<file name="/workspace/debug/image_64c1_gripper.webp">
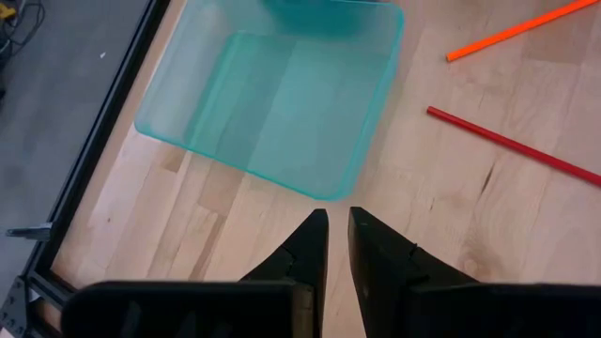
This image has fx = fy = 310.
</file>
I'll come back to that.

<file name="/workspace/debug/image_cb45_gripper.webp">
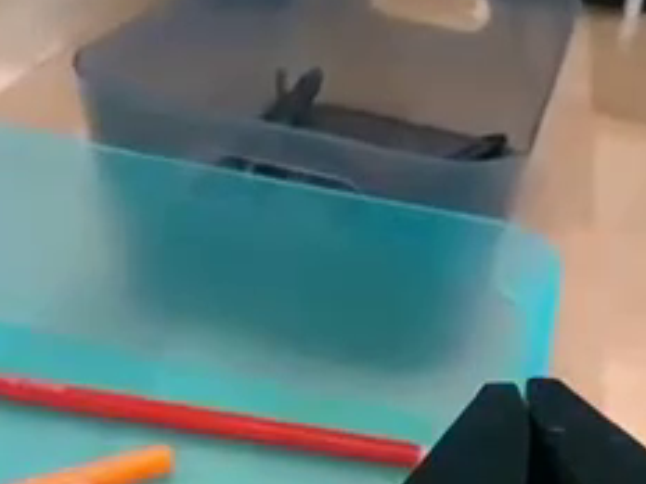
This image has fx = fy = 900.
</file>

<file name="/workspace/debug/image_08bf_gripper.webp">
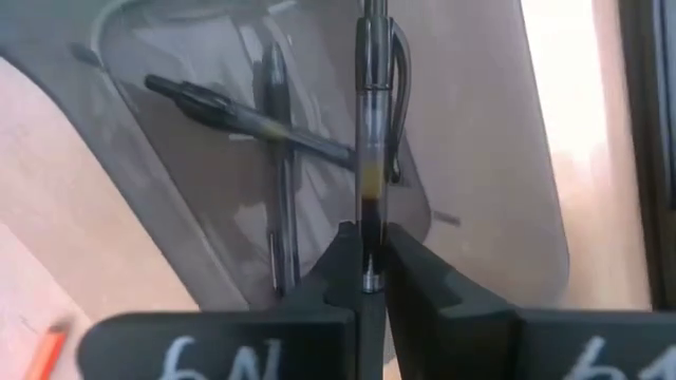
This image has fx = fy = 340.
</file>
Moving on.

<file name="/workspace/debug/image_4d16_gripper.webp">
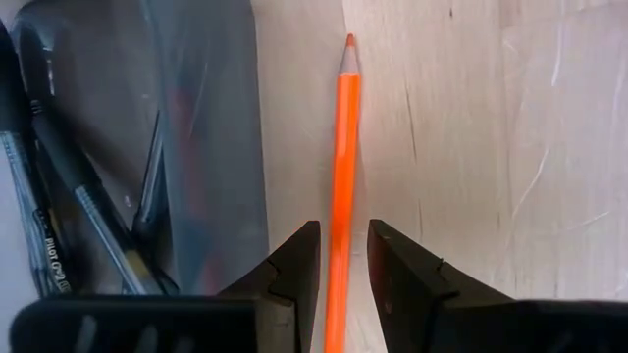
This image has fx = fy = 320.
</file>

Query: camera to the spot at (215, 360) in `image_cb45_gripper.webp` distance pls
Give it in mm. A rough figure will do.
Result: 291 millimetres.
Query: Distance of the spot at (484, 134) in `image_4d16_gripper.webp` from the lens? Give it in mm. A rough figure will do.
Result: 100 millimetres.
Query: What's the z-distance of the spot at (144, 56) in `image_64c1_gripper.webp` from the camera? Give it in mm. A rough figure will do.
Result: 455 millimetres.
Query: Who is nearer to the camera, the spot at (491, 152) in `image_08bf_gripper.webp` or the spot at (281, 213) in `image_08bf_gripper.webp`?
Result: The spot at (281, 213) in `image_08bf_gripper.webp`.
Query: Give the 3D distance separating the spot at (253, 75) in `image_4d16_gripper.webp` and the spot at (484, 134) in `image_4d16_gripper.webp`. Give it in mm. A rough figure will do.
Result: 82 millimetres.
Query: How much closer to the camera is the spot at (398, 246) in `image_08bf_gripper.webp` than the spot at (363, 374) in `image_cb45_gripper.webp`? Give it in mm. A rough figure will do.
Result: 200 millimetres.
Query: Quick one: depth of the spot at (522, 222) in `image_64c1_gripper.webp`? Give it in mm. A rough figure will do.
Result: 257 millimetres.
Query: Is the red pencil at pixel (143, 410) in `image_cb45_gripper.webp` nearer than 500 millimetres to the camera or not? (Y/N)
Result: Y.
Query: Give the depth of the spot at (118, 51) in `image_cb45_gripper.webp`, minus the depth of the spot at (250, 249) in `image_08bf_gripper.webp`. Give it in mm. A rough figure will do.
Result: 127 millimetres.
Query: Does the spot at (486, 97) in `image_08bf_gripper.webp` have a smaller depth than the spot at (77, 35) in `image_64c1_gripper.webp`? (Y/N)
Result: Y.
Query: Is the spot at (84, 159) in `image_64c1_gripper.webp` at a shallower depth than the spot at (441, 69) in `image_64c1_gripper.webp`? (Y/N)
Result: N.
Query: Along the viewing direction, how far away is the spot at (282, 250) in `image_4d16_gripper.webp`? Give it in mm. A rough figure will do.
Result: 79 millimetres.
